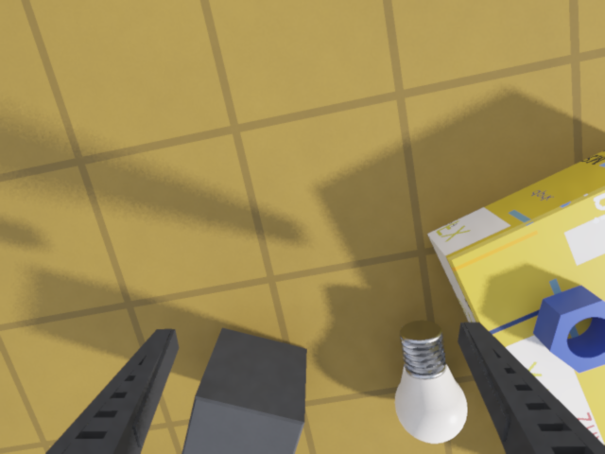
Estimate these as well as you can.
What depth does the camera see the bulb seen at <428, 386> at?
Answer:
143 mm.
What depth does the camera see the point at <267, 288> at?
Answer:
157 mm.
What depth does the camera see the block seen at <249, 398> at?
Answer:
129 mm.
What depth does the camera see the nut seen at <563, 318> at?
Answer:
119 mm.
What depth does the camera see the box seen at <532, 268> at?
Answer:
126 mm.
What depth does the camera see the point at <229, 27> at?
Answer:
133 mm.
